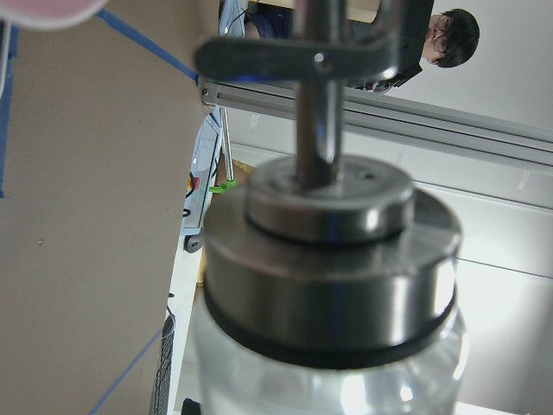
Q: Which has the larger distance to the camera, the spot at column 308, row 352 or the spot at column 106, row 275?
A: spot at column 106, row 275
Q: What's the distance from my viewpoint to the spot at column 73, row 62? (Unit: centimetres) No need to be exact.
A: 28
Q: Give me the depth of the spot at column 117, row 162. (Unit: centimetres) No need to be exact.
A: 38
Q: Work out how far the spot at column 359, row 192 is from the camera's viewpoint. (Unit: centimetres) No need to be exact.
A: 21
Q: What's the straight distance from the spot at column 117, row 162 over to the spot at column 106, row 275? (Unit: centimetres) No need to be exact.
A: 12
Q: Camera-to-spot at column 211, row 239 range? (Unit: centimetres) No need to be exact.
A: 20
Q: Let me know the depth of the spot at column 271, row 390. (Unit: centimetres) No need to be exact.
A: 22
